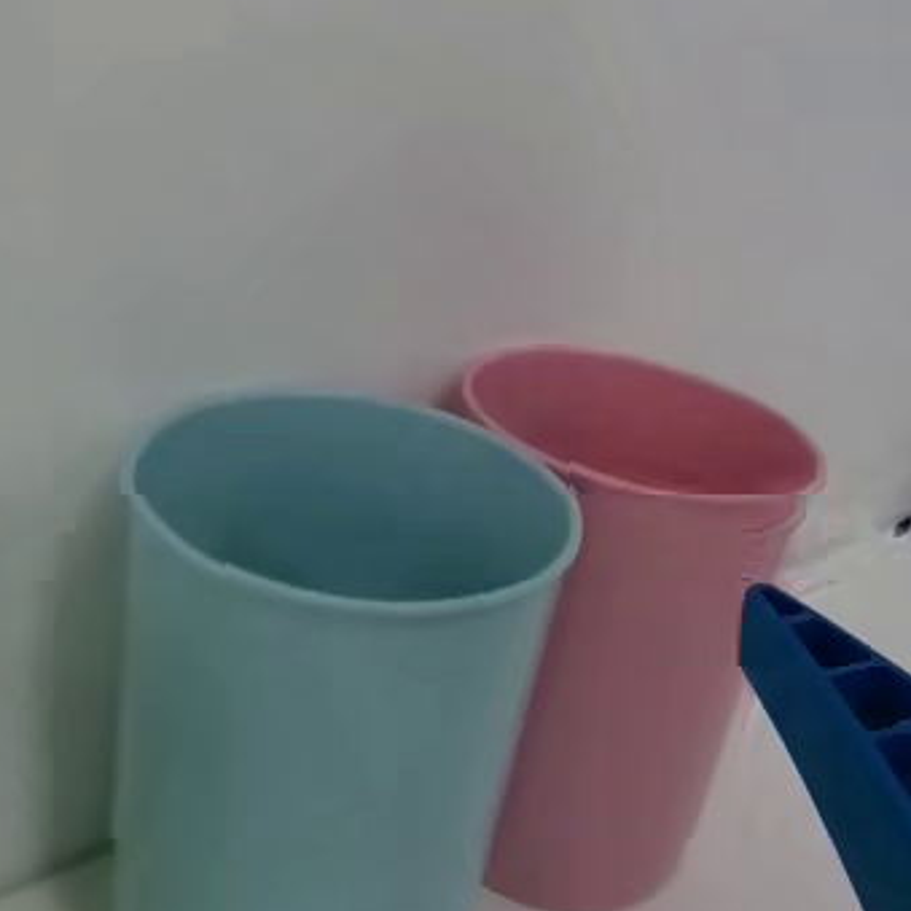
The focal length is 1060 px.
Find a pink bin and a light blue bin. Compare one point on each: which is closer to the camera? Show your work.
Pink bin: pixel (638, 683), depth ≈ 44.6 cm
Light blue bin: pixel (329, 665), depth ≈ 32.1 cm
Compare the depths: 32.1 < 44.6
Answer: light blue bin
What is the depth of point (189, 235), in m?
0.403
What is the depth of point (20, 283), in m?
0.370
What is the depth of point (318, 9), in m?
0.402
